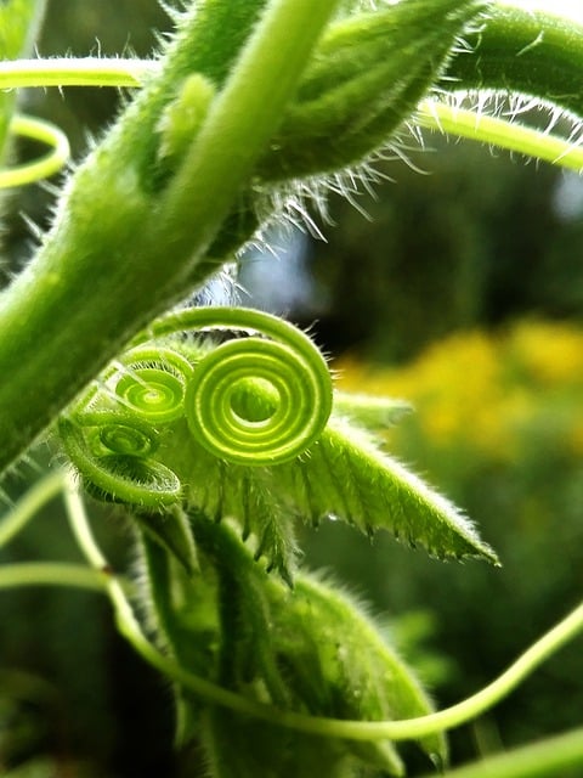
Question: What is the depth value of the green leaf near (377, 495)?
Answer: 6.1 inches

Question: How far is point (119, 281) from me, looking through this camera?
Answer: 4.8 inches

Question: If I'm looking through this camera, how far away is point (7, 358)?
Answer: 4.9 inches

Question: Distance from the green leaf near (377, 495) to point (119, 281)?
Answer: 1.7 inches

Question: Report the depth value at point (485, 33).
Answer: 5.4 inches

Question: distance camera point (373, 54)
Answer: 4.9 inches

Question: I'd like to know the distance between point (485, 33) and point (7, 358).
Answer: 2.0 inches

